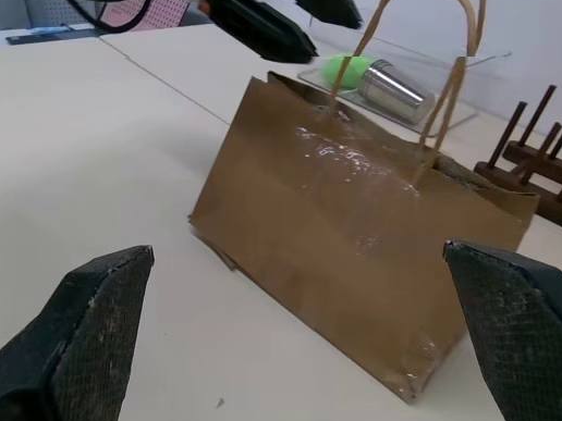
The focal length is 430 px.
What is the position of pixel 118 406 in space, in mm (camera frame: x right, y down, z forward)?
(-30, 36, 77)

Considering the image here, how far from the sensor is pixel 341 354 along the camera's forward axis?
26.6 centimetres

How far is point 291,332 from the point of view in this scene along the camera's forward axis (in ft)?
0.89

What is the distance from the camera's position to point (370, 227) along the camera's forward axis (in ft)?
0.84

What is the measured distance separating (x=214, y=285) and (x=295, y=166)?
0.10m

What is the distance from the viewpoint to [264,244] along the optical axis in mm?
293

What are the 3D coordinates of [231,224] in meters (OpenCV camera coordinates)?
(-0.035, 0.010, 0.305)

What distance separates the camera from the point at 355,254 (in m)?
0.26

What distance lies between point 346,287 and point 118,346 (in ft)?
0.66

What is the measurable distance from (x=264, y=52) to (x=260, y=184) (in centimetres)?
8.5

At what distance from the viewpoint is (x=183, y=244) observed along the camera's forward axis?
0.32m

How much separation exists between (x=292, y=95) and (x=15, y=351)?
248 mm

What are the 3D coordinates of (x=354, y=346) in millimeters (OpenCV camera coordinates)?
(45, 83, 264)

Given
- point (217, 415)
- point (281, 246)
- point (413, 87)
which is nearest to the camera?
point (217, 415)

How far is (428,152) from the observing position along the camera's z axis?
0.803 feet

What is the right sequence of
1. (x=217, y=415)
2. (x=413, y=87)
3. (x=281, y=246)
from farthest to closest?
(x=413, y=87), (x=281, y=246), (x=217, y=415)

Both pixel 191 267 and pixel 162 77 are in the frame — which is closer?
pixel 191 267

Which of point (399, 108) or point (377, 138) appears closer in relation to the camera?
point (377, 138)

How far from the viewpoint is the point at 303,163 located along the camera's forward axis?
277 mm

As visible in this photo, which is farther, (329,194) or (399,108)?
(399,108)

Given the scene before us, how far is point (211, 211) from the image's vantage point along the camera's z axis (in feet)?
1.03

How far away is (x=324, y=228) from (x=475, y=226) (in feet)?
0.28

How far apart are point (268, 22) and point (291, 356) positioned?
0.644 feet
